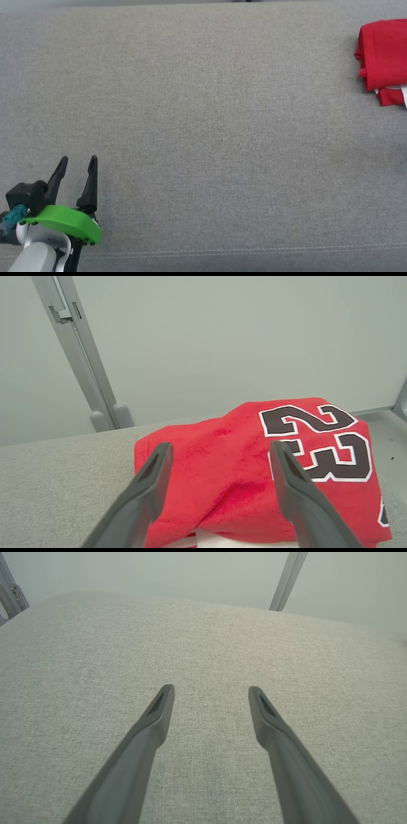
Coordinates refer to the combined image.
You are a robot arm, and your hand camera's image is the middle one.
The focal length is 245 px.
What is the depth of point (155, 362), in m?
0.599
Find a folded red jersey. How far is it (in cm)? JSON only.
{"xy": [232, 489], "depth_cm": 18.6}
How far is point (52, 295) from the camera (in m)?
0.484
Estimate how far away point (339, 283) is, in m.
0.542
